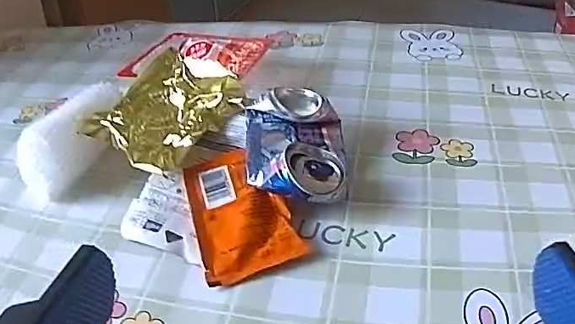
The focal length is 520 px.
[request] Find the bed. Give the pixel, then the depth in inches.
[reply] no bed in view
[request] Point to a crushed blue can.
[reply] [299, 146]
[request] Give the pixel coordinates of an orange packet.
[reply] [239, 218]
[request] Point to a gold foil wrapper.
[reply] [167, 112]
